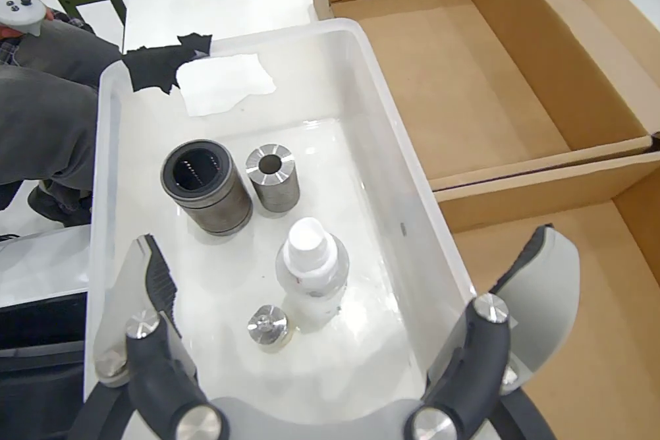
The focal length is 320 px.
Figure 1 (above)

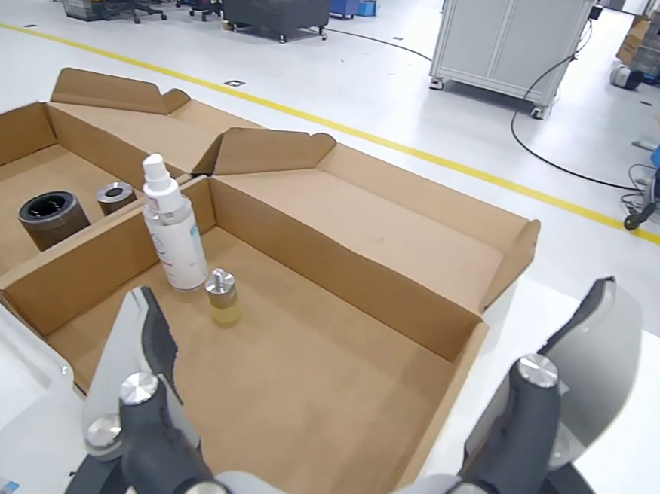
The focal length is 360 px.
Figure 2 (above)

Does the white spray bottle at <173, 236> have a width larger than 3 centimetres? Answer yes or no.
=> yes
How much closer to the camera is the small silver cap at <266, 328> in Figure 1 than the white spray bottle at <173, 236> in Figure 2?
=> 11.3 centimetres
